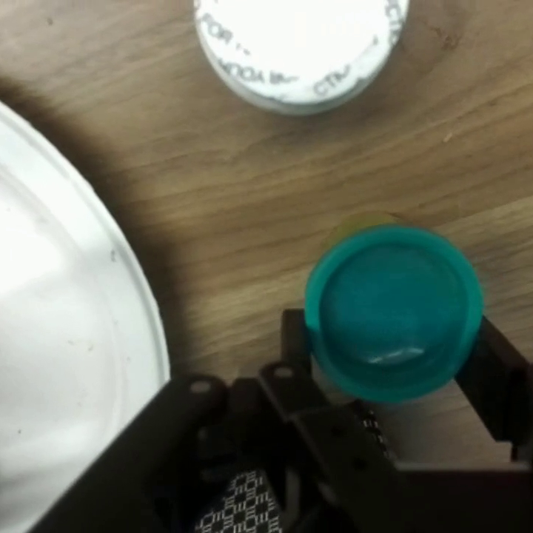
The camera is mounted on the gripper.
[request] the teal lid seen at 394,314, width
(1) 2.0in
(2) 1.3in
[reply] 1
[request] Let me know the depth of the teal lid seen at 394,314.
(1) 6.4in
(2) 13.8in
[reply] 1
